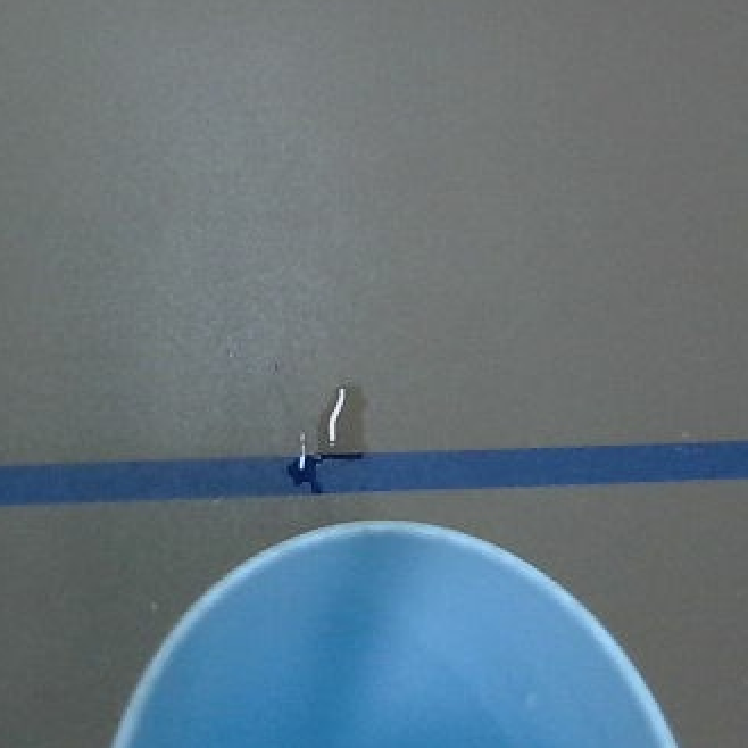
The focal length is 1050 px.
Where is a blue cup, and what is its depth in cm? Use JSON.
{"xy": [385, 683], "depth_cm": 17.5}
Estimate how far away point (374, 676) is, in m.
0.174
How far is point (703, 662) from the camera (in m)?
0.233
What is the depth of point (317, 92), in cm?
32.0
